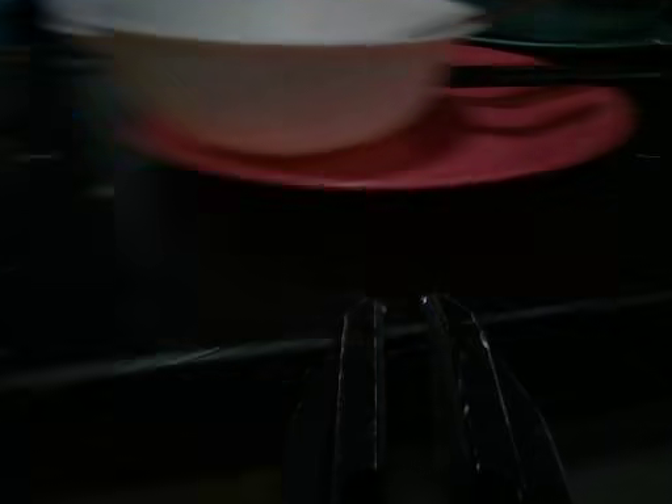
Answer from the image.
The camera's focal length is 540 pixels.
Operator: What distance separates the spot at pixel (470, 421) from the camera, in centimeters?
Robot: About 7.1 cm.
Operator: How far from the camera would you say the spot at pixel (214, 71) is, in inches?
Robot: Around 6.1 in.
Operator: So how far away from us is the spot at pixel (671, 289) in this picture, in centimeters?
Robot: Maybe 13.6 cm.
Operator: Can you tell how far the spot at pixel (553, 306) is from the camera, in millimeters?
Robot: Depth: 128 mm.
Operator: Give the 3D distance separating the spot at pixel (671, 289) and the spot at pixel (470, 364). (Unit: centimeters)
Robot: ~9.0 cm
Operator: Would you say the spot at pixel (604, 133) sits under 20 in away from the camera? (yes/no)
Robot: yes
